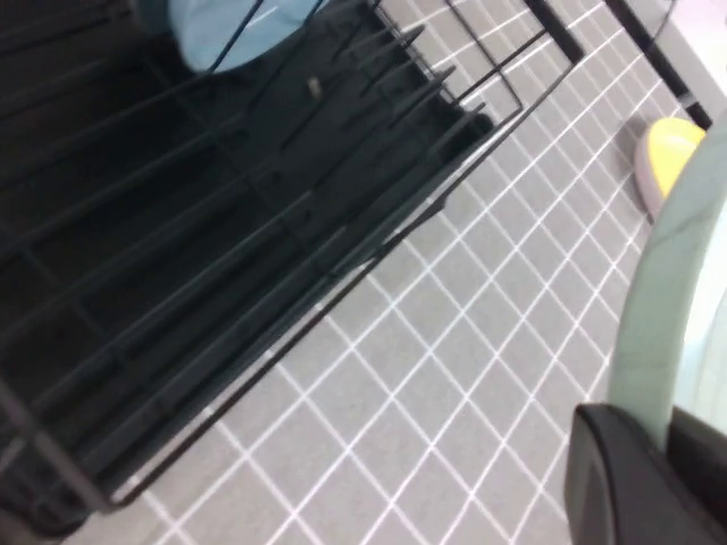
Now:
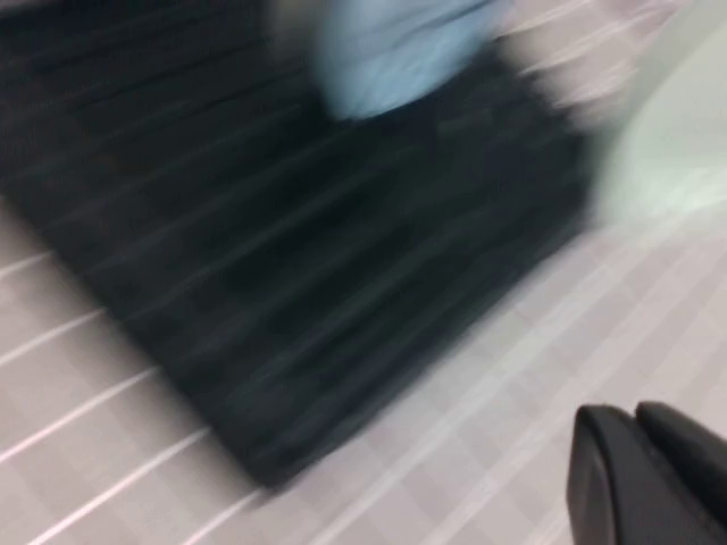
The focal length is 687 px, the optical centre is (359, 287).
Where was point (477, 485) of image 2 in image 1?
[214, 502]
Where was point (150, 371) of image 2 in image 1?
out of view
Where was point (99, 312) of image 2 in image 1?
out of view
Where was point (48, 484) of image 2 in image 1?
out of view
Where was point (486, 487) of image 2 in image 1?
[225, 503]
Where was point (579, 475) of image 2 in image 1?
on the gripper
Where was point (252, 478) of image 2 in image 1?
out of view
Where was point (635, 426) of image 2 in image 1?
on the gripper
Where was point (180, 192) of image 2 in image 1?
out of view
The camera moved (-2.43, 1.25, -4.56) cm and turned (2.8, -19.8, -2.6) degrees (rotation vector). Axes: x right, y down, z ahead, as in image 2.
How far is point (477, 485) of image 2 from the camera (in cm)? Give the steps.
Match in image 1: (214, 502)
Lens distortion: small
Corrected for the turn = (214, 502) rotated by (-2.8, 19.8, 2.6) degrees = (443, 535)
Disparity in y = 535 - 485 = 50 px
Pixels from centre = 535 - 287 = 248 px
Depth = (focal length * move down - pixels from centre * move ahead) / disparity = (687 * 1.25 - 248 * (-4.56)) / 50 = (858.75 - (-1130.88)) / 50 = 1989.63 / 50 = 39.8 cm
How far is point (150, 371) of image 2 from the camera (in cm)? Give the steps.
Match in image 1: out of view, so can't triangulate
Depth by eye: about 35.4 cm
